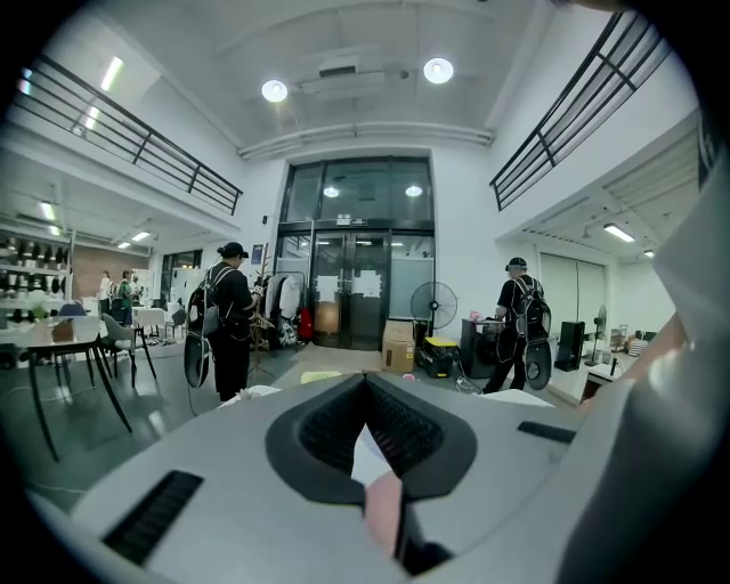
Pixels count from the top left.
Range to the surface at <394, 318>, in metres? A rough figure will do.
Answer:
Around 3.6 metres.
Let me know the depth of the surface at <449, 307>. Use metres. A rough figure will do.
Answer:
Around 3.1 metres.
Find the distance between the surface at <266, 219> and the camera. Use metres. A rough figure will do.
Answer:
Around 3.8 metres.
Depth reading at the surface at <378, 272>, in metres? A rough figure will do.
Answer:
Around 3.7 metres.
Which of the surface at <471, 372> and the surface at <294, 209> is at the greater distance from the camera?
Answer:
The surface at <294, 209>.
